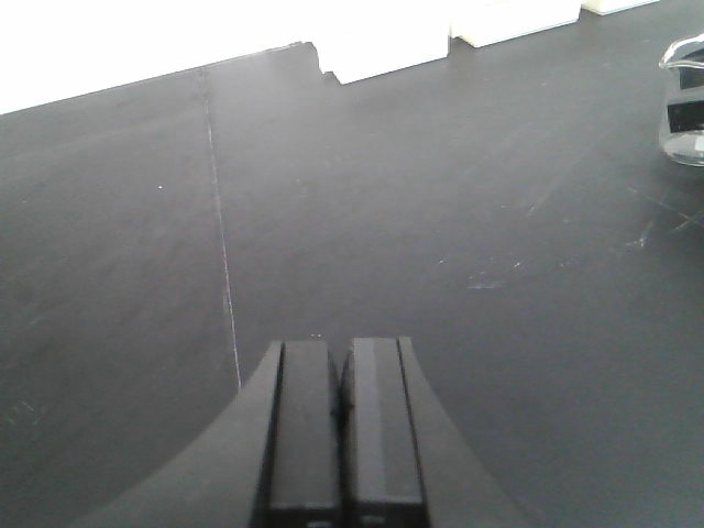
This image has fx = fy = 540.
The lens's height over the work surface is 227 mm.
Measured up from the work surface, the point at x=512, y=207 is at 0 mm.
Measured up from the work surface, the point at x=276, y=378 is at 151 mm.
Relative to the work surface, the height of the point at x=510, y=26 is 17 mm.
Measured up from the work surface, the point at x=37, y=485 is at 0 mm.
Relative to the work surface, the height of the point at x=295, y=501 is 157 mm.
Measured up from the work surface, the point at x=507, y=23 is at 21 mm.
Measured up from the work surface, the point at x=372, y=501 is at 157 mm.
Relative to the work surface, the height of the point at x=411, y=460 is 154 mm.
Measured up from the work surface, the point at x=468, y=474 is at 155 mm.
